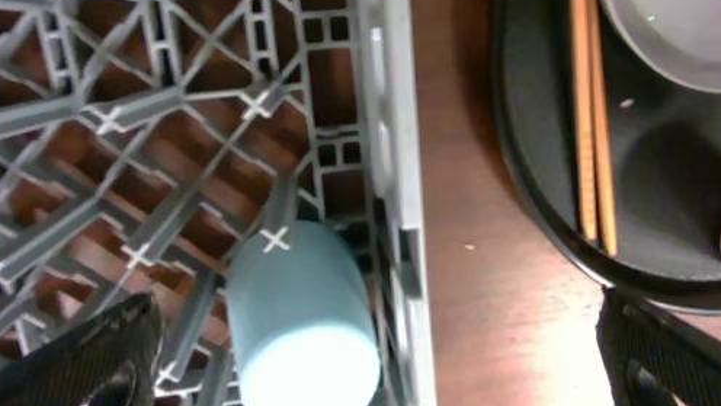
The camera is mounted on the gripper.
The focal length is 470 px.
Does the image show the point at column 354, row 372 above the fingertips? no
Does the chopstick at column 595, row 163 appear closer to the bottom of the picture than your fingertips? no
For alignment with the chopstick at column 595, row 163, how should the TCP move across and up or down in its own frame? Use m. right: 0.132 meters / down: 0.066 meters
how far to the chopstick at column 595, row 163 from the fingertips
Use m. roughly 0.240 meters
